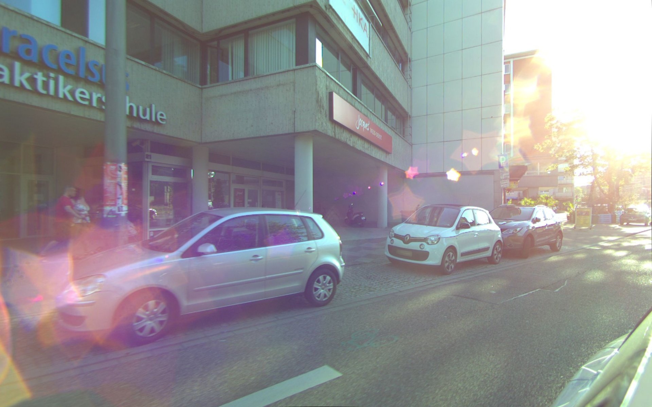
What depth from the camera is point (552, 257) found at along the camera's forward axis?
33.0 feet

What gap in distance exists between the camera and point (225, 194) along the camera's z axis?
15.5 metres

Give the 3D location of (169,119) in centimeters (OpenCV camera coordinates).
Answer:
(-501, -255, 1109)

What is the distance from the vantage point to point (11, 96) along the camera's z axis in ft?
24.3

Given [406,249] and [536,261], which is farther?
[536,261]

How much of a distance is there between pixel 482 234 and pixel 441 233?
5.39 feet

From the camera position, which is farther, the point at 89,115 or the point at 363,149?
the point at 363,149

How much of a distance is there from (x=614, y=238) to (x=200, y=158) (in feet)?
62.1

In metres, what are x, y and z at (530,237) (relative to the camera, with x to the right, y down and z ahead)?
(6.37, 1.11, 10.26)

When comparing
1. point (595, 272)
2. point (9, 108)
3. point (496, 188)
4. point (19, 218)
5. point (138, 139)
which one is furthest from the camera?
point (496, 188)

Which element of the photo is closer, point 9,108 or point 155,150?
point 9,108

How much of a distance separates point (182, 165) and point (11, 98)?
609 cm

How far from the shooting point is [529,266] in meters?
8.56

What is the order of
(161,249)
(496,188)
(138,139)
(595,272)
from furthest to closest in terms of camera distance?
1. (496,188)
2. (138,139)
3. (595,272)
4. (161,249)

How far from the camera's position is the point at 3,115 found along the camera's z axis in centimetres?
879

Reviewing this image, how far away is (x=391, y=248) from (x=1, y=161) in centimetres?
1673

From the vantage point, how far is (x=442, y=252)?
743cm

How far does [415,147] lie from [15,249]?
70.3ft

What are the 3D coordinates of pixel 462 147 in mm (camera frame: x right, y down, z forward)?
(9239, -3266, 22075)

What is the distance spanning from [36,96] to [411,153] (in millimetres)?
20148

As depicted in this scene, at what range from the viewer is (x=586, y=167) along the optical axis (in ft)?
119

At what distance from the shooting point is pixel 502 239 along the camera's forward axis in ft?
31.1

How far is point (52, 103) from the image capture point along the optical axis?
26.7 feet
